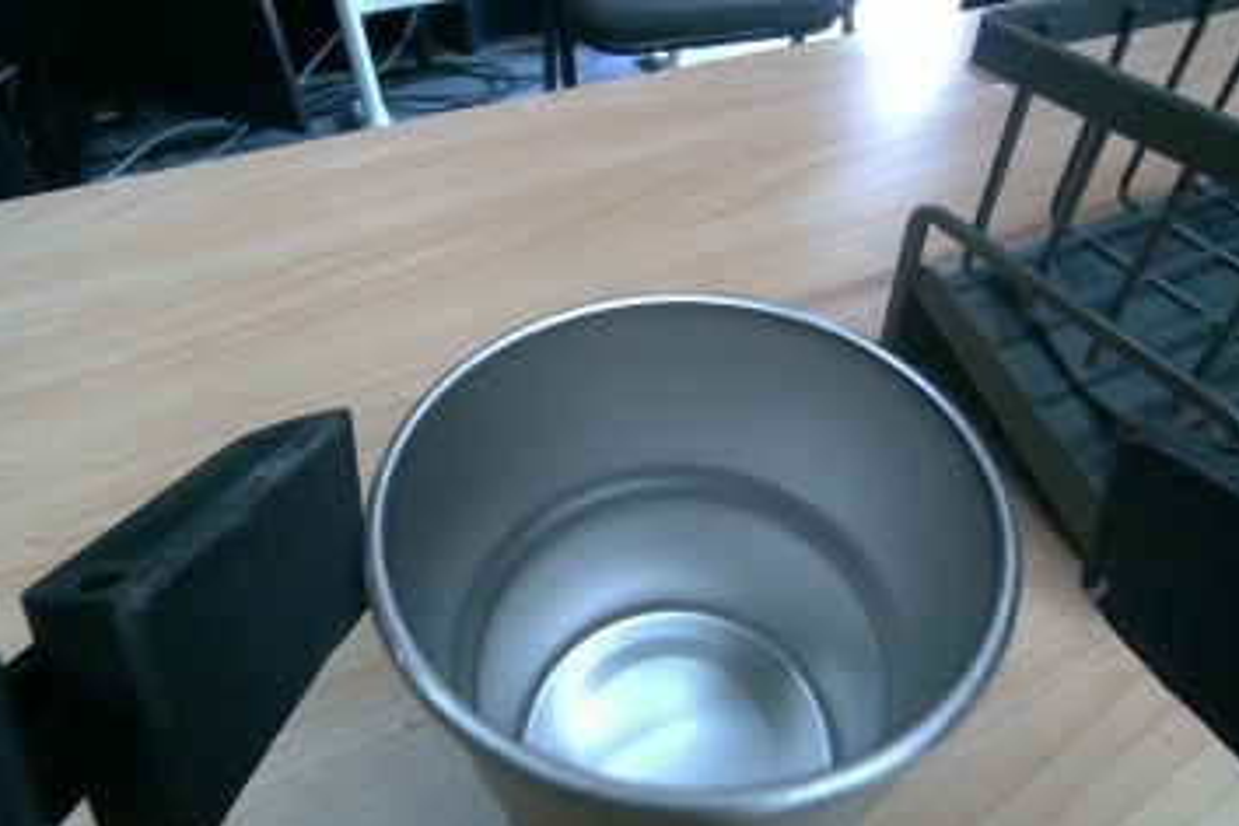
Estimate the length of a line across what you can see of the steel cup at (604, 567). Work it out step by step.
Actual size ≈ 7.1 cm
Edge pixels: (365, 567), (1020, 567)
Size in pixels = 1020 - 365 = 655 px
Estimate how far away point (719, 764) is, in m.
0.149
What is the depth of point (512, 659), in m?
0.147
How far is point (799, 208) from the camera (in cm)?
30.3
